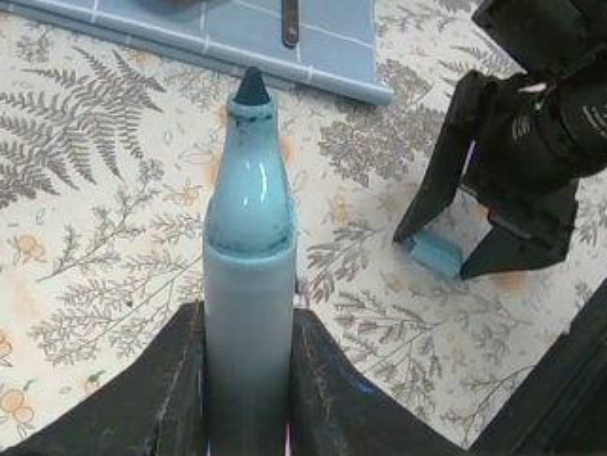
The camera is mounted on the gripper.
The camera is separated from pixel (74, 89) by 49.3 cm.
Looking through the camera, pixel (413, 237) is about 53.4 cm away.
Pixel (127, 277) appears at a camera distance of 44.1 cm.
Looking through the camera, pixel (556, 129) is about 43.1 cm away.
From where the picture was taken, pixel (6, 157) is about 44.6 cm away.
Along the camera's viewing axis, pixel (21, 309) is 40.4 cm out.
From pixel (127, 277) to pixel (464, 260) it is 25.8 cm.
